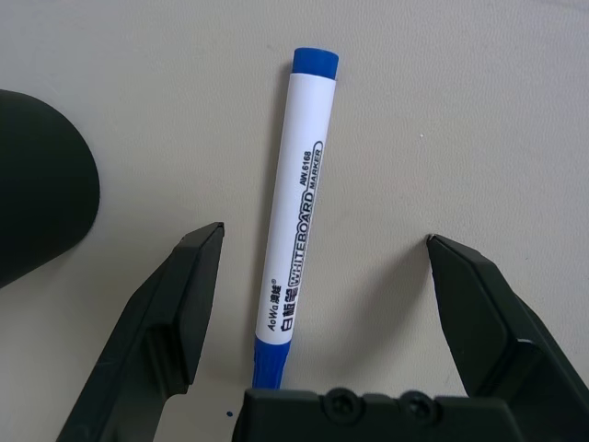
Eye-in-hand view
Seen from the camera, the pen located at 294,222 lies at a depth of 12 cm.
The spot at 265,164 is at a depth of 13 cm.
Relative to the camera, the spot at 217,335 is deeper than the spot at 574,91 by 3 cm.
